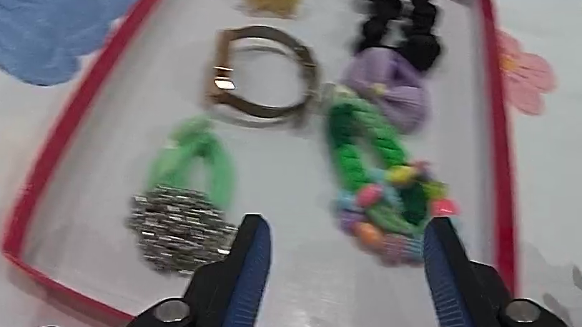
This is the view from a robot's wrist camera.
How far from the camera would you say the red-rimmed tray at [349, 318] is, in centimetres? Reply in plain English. The red-rimmed tray at [349, 318] appears at a camera distance of 17.8 centimetres.
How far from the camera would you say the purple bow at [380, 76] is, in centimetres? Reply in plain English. The purple bow at [380, 76] appears at a camera distance of 24.2 centimetres.
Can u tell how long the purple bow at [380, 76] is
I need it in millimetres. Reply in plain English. The true length of the purple bow at [380, 76], not its pixel size, is 51 millimetres.
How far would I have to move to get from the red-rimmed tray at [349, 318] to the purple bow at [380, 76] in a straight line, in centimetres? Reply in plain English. Between the red-rimmed tray at [349, 318] and the purple bow at [380, 76], the distance is 12.8 centimetres.
